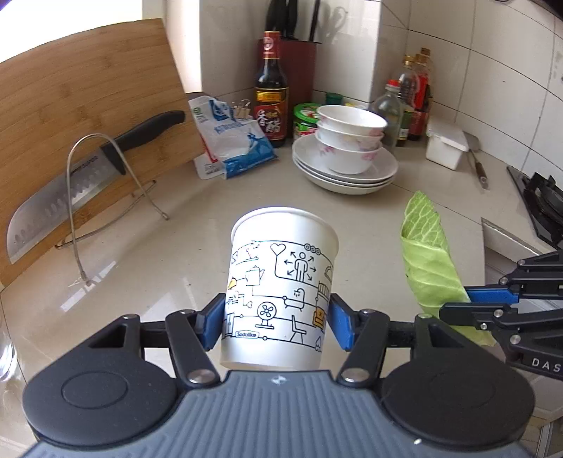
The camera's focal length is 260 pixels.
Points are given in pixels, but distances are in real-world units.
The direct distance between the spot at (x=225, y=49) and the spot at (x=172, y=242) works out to 40.3cm.
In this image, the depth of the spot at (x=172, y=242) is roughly 31.6cm.
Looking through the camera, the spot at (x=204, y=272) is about 28.3cm away.
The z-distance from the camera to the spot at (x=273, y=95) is 44.7cm.
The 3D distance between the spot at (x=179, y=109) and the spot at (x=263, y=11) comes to 35.6cm.
